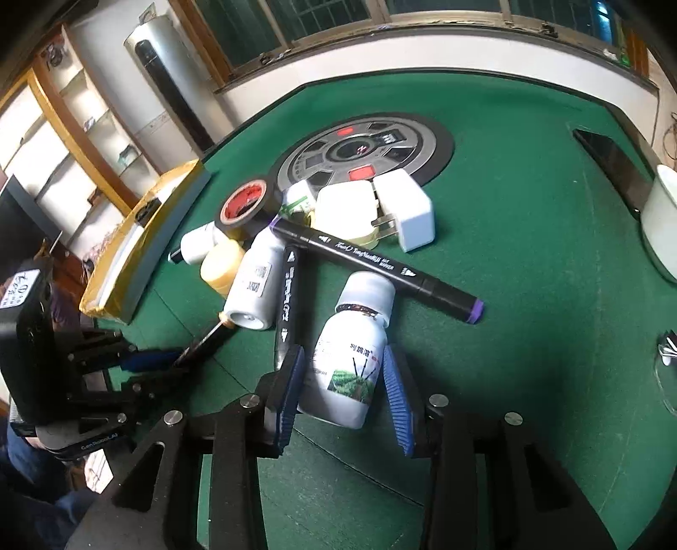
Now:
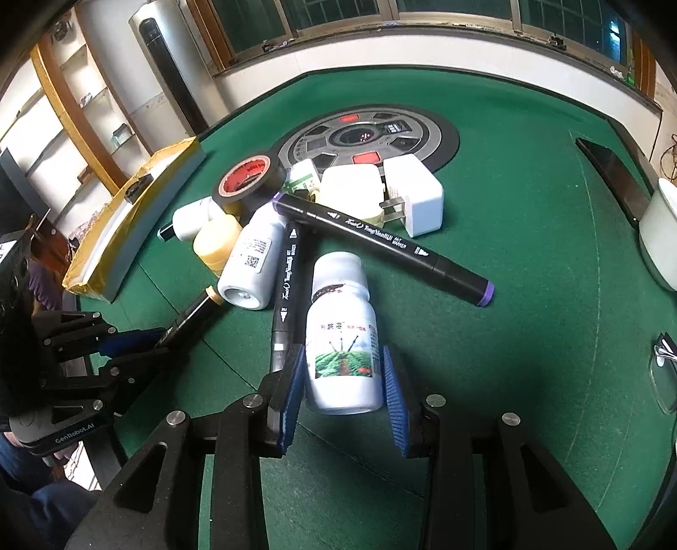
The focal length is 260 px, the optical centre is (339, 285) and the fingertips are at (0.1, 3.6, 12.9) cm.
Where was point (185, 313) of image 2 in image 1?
[200, 336]
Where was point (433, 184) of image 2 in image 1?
[421, 199]
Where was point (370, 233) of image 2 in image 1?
[359, 256]
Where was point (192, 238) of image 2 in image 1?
[199, 262]
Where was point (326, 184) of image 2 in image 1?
[320, 205]
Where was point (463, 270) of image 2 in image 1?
[451, 288]
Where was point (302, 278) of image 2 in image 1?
[302, 298]
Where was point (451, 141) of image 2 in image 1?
[446, 147]
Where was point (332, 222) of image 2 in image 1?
[324, 246]
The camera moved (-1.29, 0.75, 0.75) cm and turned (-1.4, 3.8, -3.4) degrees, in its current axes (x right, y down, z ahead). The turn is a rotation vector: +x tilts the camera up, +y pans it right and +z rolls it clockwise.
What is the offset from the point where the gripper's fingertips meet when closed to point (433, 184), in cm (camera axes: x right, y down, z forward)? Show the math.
Same point in image 1: (421, 199)
Lens distortion: too large to triangulate
Depth by eye ≈ 14.3 cm
Right of the camera ≈ 5.7 cm
Down from the camera ≈ -6.2 cm
From the fingertips = (right, down, depth) − fingertips = (5.7, -6.2, 14.3) − (0.1, 3.6, 12.9) = (5.6, -9.8, 1.4) cm
Would closing now pinch that exact spot? no
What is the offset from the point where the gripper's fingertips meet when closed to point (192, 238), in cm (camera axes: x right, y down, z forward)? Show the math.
Same point in image 1: (199, 262)
Lens distortion: too large to triangulate
Depth by eye ≈ 20.5 cm
Right of the camera ≈ -13.3 cm
Down from the camera ≈ -4.3 cm
From the fingertips = (right, down, depth) − fingertips = (-13.3, -4.3, 20.5) − (0.1, 3.6, 12.9) = (-13.4, -7.9, 7.6) cm
Would closing now pinch that exact spot? no
